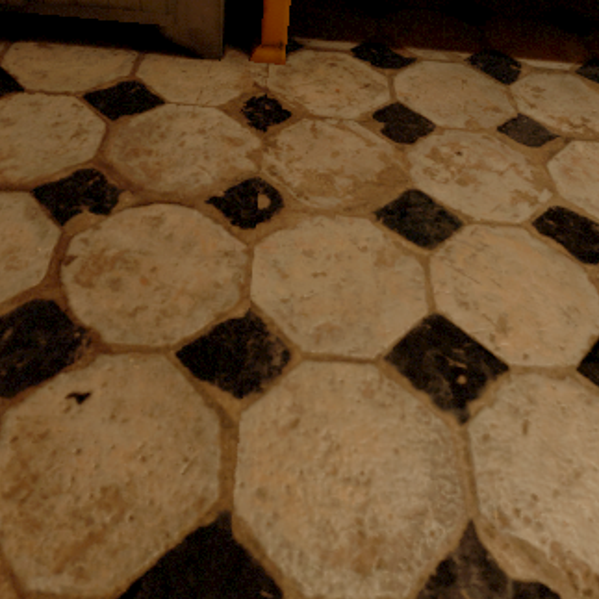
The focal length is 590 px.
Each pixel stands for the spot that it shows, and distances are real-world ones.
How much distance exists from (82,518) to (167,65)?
2.98 feet

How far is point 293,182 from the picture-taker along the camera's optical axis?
3.38ft

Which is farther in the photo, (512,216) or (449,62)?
(449,62)

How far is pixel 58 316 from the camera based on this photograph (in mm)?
823

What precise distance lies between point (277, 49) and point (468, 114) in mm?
444

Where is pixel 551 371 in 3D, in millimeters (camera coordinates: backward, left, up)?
(-849, -347, -91)

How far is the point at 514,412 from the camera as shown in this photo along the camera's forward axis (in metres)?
0.81

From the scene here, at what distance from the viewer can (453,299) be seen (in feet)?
2.98

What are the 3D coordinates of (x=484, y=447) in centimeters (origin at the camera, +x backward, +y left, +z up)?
(-77, -23, -17)

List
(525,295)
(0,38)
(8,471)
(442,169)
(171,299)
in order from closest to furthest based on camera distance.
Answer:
(8,471)
(171,299)
(525,295)
(442,169)
(0,38)

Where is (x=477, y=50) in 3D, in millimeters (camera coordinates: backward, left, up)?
(-1391, -445, 623)

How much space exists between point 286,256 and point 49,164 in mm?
450

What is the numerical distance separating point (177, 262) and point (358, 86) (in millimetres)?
621

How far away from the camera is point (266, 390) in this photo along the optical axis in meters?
0.79

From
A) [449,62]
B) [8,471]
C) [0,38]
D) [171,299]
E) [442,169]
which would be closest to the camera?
[8,471]

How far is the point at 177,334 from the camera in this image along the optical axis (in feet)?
2.70

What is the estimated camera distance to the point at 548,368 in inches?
33.5

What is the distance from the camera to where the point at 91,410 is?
2.46ft

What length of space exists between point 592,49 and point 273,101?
901 mm

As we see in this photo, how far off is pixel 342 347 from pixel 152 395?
0.25 meters

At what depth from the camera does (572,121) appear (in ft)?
4.06

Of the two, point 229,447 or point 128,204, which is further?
point 128,204

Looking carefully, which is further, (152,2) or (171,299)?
(152,2)
